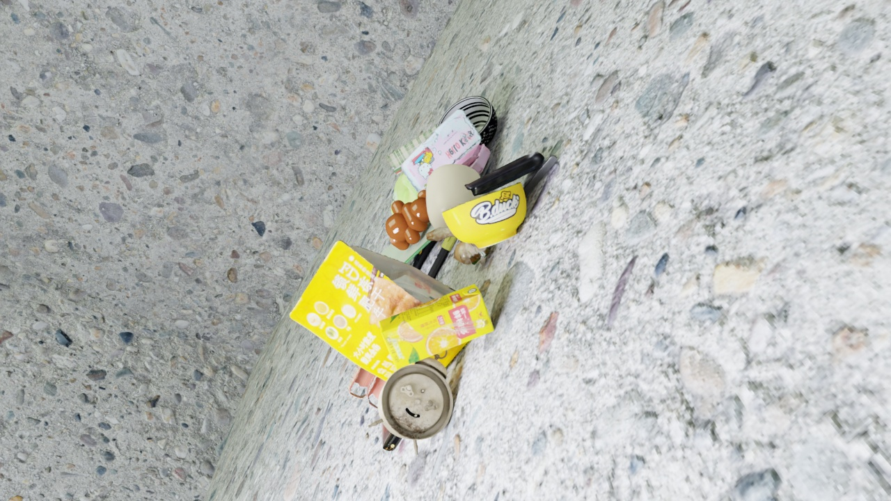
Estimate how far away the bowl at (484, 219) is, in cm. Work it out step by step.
Edges: (448, 229), (525, 195)
Physical size ≈ 11.7 cm
Apparent size = sqrt((525 - 448)^2 + (229 - 195)^2) = 84 px
Focal length ≈ 640 px
Distance from the camera = focal length * physical size / apparent size = 640 * 11.7 / 84 = 89.1 cm
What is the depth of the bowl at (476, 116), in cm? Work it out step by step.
Edges: (447, 110), (496, 133)
Physical size ≈ 10.5 cm
Apparent size = sqrt((496 - 447)^2 + (133 - 110)^2) = 54 px
Distance from the camera = focal length * physical size / apparent size = 640 * 10.5 / 54 = 124.4 cm
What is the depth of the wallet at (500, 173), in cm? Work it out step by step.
Edges: (471, 192), (544, 157)
Physical size ≈ 11.5 cm
Apparent size = sqrt((544 - 471)^2 + (192 - 157)^2) = 81 px
Distance from the camera = focal length * physical size / apparent size = 640 * 11.5 / 81 = 90.9 cm
